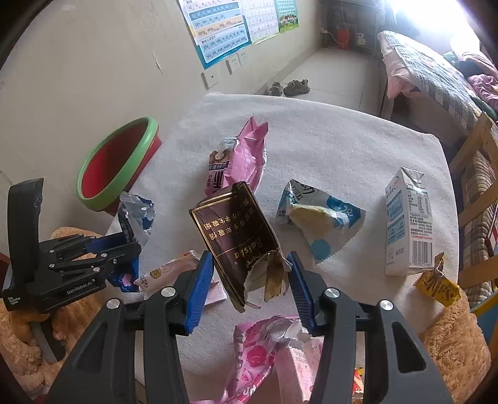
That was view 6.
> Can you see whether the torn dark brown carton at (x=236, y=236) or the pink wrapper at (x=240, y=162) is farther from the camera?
The pink wrapper.
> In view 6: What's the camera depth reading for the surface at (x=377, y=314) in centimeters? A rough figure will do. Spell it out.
Six centimetres.
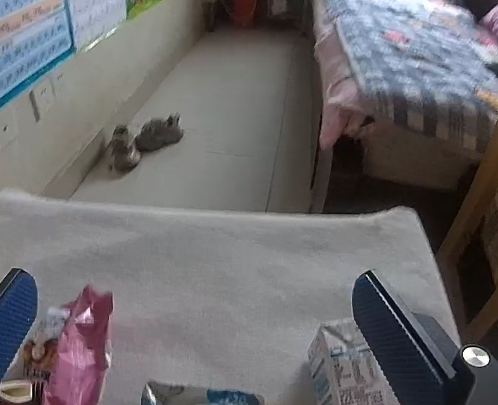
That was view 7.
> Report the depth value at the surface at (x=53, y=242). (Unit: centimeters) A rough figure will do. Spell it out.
Thirty-nine centimetres.
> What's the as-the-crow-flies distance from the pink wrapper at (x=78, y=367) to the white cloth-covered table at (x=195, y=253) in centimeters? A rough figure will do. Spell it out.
Eighteen centimetres.
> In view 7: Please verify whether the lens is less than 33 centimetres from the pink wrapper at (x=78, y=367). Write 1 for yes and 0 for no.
1
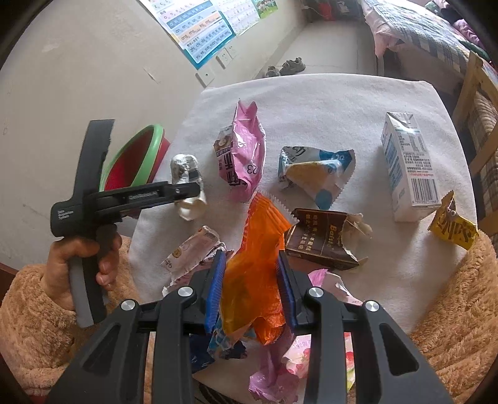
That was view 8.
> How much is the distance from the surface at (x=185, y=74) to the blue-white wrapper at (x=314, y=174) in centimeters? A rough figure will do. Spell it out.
Seventy-six centimetres.
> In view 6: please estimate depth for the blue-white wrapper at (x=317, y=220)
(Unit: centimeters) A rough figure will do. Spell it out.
Eighteen centimetres.
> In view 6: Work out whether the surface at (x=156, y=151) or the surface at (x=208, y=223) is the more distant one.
The surface at (x=156, y=151).
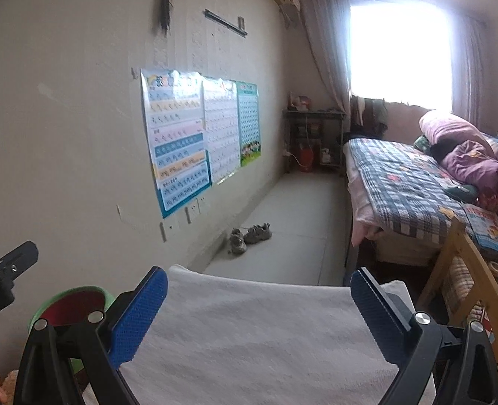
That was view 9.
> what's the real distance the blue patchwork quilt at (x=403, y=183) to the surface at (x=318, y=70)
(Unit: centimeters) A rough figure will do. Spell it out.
Two hundred twenty centimetres.
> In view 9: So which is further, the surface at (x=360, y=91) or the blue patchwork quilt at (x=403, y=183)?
The surface at (x=360, y=91).
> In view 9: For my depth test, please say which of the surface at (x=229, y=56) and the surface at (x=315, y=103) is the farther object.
The surface at (x=315, y=103).
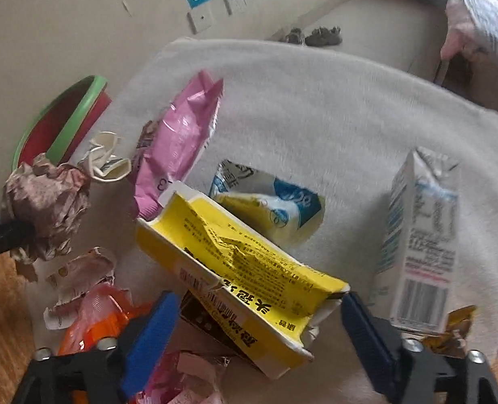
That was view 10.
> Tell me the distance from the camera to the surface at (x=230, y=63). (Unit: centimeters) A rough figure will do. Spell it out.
Twenty-nine centimetres.
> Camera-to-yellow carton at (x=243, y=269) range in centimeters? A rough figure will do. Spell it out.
Twelve centimetres.
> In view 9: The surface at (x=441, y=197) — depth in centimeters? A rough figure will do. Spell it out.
Sixty-eight centimetres.
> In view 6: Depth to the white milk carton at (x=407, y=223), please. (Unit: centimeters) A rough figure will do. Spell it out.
Fourteen centimetres.
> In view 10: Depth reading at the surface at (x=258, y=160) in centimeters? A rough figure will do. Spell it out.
Twenty-one centimetres.
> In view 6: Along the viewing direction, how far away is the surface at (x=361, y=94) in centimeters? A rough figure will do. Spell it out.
Ninety-eight centimetres.
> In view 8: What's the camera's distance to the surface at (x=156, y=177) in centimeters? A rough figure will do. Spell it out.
Thirty-four centimetres.
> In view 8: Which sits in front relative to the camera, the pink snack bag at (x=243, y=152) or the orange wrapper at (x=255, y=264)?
The orange wrapper.
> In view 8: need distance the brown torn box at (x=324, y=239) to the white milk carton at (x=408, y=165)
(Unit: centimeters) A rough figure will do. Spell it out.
Eleven centimetres.
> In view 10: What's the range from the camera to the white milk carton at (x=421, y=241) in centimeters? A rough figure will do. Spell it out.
Eleven centimetres.
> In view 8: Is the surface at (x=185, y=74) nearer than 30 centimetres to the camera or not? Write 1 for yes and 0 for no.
0
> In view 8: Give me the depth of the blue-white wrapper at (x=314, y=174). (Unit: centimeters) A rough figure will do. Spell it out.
Nineteen centimetres.
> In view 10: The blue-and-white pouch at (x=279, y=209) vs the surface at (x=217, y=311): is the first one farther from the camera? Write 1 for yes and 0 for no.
1
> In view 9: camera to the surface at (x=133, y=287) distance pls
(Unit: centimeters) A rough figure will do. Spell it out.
Seventy-three centimetres.
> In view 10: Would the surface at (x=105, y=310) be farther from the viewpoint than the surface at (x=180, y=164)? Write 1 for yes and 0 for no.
0
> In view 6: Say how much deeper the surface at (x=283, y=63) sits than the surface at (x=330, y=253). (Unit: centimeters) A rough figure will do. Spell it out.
Ninety-two centimetres.
